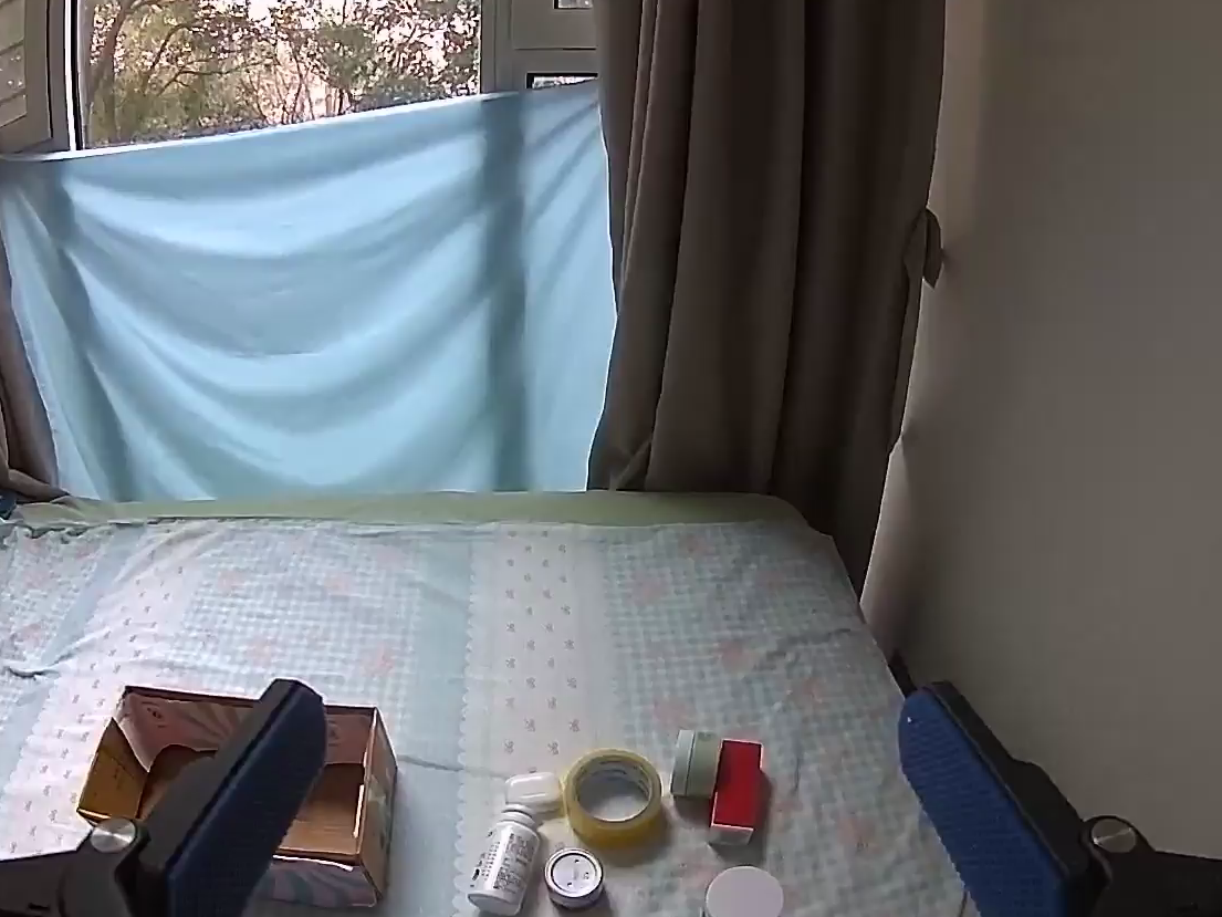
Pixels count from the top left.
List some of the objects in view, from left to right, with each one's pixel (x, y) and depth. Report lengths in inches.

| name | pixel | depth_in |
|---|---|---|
| open cardboard box | [334, 852] | 19.0 |
| small white container | [499, 883] | 20.8 |
| small white container | [539, 792] | 25.2 |
| yellow tape roll | [613, 798] | 25.6 |
| red box | [738, 792] | 24.1 |

